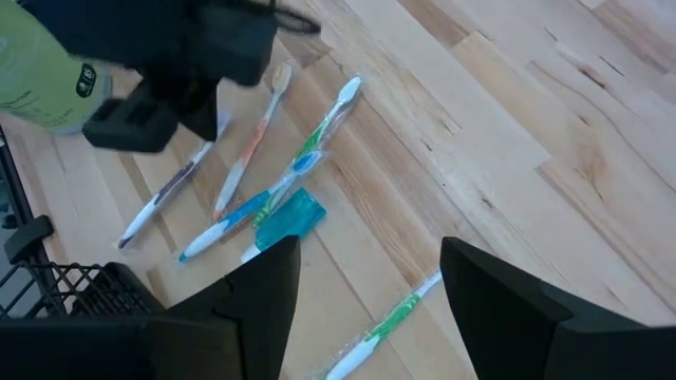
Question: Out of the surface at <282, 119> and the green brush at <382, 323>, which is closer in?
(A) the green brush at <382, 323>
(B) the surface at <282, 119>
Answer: (A) the green brush at <382, 323>

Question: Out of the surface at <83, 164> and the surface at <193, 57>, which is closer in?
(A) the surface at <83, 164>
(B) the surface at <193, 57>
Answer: (B) the surface at <193, 57>

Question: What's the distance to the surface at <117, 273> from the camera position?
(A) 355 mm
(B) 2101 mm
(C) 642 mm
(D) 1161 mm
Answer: (A) 355 mm

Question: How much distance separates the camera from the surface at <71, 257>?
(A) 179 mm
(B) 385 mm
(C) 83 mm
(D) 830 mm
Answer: (B) 385 mm

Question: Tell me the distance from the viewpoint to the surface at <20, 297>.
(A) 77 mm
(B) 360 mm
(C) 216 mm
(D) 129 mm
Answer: (B) 360 mm

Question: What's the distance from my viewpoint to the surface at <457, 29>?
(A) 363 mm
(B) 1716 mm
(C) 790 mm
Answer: (A) 363 mm

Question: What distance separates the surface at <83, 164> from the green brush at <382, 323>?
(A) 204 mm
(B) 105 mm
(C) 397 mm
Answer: (C) 397 mm

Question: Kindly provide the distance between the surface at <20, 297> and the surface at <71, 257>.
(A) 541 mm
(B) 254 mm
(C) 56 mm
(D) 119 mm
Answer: (C) 56 mm

